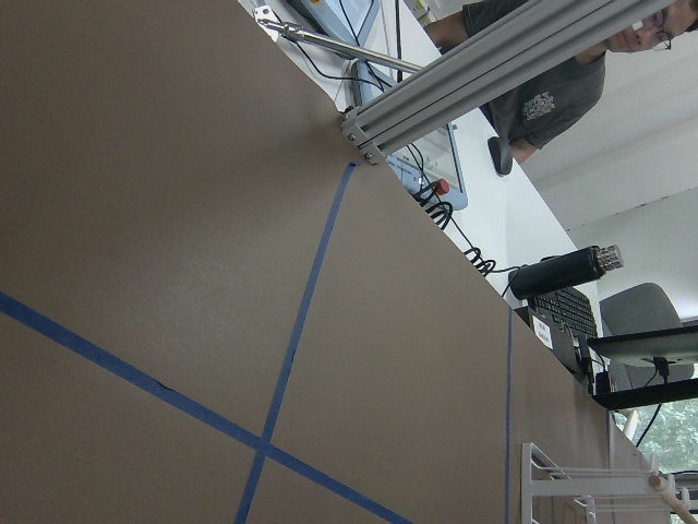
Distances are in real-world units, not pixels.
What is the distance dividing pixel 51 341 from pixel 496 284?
920 millimetres

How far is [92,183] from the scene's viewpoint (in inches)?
13.95

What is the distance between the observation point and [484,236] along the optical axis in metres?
1.111

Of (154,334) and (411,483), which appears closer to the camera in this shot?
(154,334)

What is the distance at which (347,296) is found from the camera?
52.8 centimetres

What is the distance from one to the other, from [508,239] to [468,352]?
1.979ft

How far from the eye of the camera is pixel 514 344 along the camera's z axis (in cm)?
80.6

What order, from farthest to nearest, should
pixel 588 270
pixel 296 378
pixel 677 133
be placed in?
pixel 677 133 → pixel 588 270 → pixel 296 378

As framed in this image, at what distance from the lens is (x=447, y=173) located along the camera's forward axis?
3.238 ft

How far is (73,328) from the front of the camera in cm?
31.6

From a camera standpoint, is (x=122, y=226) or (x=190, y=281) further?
(x=190, y=281)

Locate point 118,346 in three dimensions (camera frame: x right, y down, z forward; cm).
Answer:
(-15.2, 5.4, 33.4)

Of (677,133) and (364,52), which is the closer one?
(364,52)

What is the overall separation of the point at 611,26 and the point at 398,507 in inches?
19.33

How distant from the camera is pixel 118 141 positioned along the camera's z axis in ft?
1.247

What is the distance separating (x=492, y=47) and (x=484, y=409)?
0.445 m

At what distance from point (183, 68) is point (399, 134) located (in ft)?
0.827

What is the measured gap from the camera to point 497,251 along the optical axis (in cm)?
114.0

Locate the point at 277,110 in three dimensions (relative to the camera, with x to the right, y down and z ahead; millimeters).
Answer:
(-76, -162, 533)

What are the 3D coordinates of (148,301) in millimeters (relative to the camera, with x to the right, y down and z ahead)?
(-142, 26, 359)

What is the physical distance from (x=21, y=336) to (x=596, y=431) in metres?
0.986

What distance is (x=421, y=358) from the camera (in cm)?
59.7

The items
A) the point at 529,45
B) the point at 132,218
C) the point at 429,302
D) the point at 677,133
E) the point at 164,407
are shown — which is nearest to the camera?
the point at 164,407
